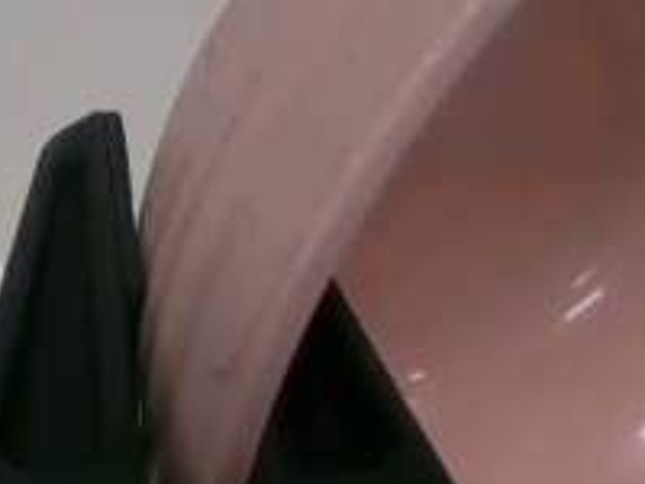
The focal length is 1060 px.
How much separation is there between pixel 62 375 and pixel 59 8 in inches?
19.97

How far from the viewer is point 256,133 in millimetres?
81

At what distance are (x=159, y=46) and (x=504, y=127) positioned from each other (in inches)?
16.39

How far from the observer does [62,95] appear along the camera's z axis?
0.498 m

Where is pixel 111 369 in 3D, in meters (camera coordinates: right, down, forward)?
(-0.016, 0.010, 0.081)

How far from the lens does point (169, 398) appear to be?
0.266 feet

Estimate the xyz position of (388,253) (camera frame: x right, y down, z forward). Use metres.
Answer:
(0.008, 0.001, 0.146)

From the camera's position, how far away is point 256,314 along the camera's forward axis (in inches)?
2.87

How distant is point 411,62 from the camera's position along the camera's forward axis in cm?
7.0

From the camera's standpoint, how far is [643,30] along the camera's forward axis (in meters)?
0.146

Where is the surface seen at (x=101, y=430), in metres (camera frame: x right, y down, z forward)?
(-0.016, 0.014, 0.077)

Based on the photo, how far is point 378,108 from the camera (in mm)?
70

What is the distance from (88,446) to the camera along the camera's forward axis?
77 mm

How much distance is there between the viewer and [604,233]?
0.528 ft
